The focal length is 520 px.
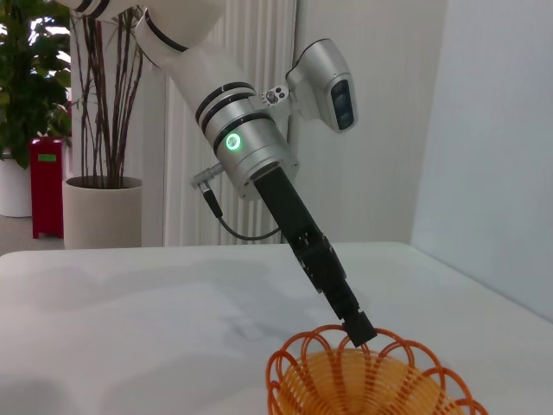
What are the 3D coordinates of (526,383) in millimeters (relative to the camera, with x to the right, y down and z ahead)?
(212, 151, 457)

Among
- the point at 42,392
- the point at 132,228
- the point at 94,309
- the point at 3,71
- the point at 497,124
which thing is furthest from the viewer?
the point at 3,71

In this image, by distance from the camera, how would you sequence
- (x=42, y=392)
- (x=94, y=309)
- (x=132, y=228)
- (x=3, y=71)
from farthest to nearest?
(x=3, y=71)
(x=132, y=228)
(x=94, y=309)
(x=42, y=392)

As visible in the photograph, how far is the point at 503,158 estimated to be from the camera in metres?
0.677

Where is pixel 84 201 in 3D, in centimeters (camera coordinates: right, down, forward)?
(-70.6, -2.4, 187.9)

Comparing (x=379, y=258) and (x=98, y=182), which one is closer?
(x=379, y=258)

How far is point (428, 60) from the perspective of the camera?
39.16 inches

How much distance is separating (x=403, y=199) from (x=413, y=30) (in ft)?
1.103

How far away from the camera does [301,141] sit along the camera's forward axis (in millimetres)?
1653

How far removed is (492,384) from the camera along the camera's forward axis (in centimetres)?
45.2

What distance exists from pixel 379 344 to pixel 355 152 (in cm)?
82.7

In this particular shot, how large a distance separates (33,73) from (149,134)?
1.234 meters

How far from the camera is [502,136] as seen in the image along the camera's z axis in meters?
0.677

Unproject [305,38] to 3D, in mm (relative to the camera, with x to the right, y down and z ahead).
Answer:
(71, -521, 1610)

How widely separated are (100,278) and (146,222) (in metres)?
1.062

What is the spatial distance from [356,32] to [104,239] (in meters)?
1.184

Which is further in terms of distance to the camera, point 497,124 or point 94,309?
point 497,124

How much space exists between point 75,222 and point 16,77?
38.83 inches

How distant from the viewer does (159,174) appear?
1.577m

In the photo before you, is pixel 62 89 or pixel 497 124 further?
pixel 62 89

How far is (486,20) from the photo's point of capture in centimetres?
71.0

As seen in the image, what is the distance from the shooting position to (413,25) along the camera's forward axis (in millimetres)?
1052

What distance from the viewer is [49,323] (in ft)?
1.673
